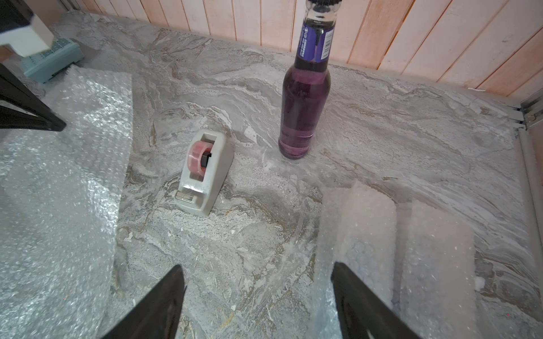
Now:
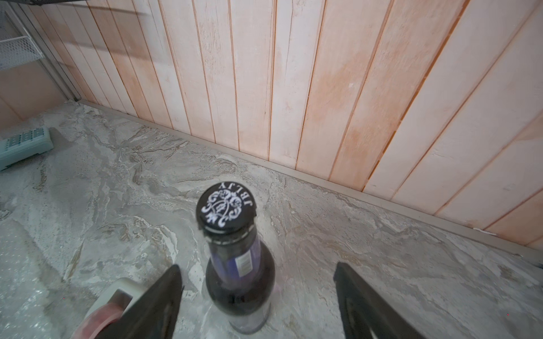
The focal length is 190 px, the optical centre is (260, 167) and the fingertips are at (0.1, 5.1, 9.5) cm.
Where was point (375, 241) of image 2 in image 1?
[387, 101]
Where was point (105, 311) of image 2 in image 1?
[201, 144]
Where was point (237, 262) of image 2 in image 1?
[326, 37]
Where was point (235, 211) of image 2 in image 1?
out of view
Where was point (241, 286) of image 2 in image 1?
[317, 69]
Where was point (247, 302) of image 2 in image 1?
[312, 99]
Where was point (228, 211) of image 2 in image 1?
out of view
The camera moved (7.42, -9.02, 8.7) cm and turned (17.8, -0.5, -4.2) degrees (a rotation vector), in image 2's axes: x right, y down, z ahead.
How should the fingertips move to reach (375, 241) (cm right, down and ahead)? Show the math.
Same point in image 1: (387, 101)
Lens distortion: small, but non-square pixels can throw off triangulation
Estimated depth ~ 29.1 cm
Right of the camera ~ 17.7 cm
Down from the camera ~ 10.7 cm
From the fingertips = (right, down, depth) - fingertips = (17.7, 10.7, 29.1) - (0.1, 5.1, 9.5) = (17.6, 5.6, 19.6) cm
Is that point where the fingertips would close? no
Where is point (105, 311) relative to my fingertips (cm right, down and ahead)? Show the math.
Same point in image 1: (201, 144)
Lens distortion: small, but non-square pixels can throw off triangulation
Estimated depth ~ 19.2 cm
Right of the camera ~ -15.7 cm
Down from the camera ~ 13.7 cm
From the fingertips = (right, down, depth) - fingertips = (-15.7, 13.7, 19.2) - (0.1, 5.1, 9.5) = (-15.8, 8.6, 9.7) cm
Is that point where the fingertips would close? no
